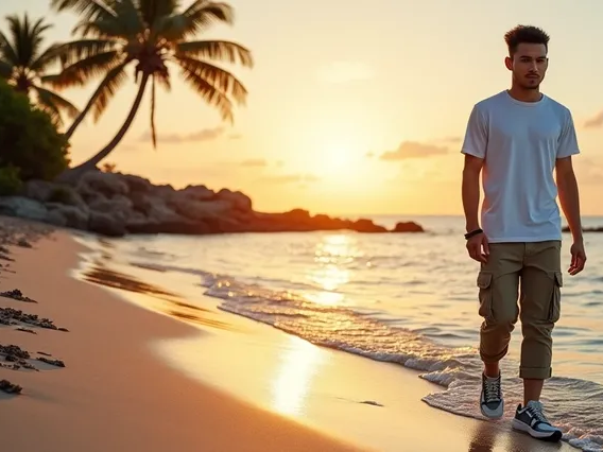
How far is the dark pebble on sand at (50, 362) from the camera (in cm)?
418.4
